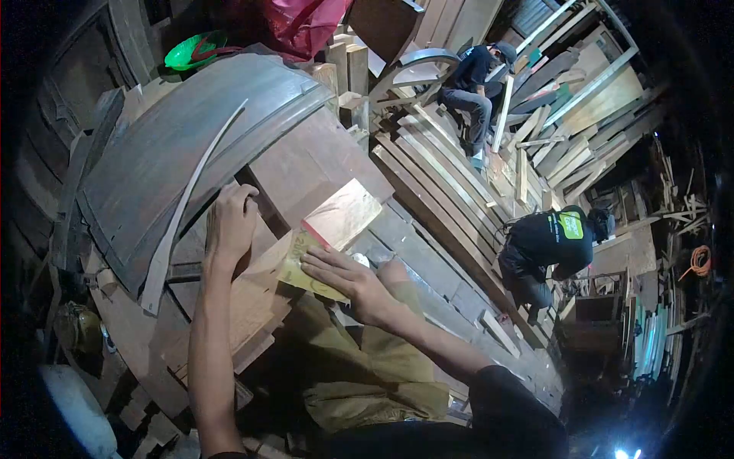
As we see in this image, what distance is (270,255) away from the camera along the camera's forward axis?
1.073ft

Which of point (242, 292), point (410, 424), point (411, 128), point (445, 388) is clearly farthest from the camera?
point (411, 128)

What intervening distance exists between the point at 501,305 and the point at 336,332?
50.40 inches

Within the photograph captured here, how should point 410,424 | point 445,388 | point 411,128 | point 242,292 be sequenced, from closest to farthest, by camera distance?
1. point 242,292
2. point 410,424
3. point 445,388
4. point 411,128

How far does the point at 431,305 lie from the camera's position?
44.17 inches

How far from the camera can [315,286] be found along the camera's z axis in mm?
301

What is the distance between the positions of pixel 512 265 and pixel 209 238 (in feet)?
4.97

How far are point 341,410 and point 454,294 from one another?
107.6 cm

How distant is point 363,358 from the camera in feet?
1.55

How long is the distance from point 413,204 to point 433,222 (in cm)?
14.7

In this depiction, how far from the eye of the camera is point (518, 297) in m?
1.34

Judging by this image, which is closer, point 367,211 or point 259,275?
point 259,275

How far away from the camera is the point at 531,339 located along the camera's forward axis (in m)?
1.45

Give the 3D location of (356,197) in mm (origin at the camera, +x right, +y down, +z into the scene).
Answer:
(-28, -52, 404)

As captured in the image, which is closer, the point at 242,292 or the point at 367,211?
the point at 242,292

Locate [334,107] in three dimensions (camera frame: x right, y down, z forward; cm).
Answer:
(-12.4, -39.0, 68.8)

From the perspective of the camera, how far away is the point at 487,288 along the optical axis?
4.332 feet

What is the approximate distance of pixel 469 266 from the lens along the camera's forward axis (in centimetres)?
129.7

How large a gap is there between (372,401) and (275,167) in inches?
19.94

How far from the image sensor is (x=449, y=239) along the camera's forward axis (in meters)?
1.26

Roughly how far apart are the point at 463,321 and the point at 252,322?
125.4 cm

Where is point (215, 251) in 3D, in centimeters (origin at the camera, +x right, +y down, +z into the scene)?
(-21.1, 3.2, 26.3)

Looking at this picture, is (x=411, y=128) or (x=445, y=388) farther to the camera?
(x=411, y=128)
